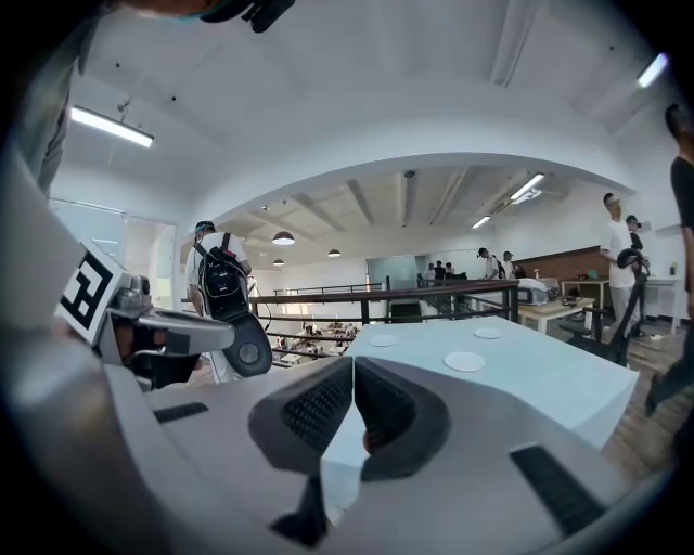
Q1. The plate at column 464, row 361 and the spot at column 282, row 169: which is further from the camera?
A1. the spot at column 282, row 169

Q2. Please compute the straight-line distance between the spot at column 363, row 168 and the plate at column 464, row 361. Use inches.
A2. approximately 63.1 inches

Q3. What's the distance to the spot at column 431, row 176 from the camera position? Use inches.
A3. approximately 142.8 inches

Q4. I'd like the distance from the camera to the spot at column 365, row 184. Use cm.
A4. approximately 426.9 centimetres

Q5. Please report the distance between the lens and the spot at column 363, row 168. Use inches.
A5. approximately 54.0 inches

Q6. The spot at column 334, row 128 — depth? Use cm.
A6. approximately 140.9 centimetres

